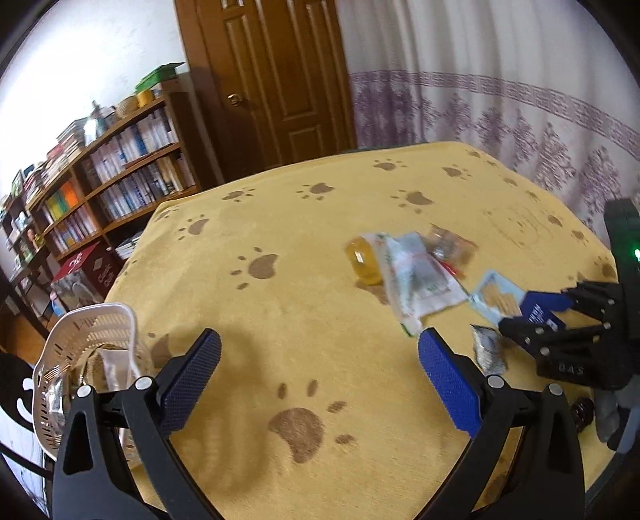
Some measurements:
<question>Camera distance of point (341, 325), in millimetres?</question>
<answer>roughly 220 mm</answer>
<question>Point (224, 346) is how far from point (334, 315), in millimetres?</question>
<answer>roughly 112 mm</answer>
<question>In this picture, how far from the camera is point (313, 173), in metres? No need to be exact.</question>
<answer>roughly 0.47 m</answer>
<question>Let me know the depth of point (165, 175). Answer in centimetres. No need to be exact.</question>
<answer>roughly 108 cm</answer>
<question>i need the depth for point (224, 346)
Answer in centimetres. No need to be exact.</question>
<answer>roughly 22 cm</answer>
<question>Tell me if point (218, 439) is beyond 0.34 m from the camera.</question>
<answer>no</answer>
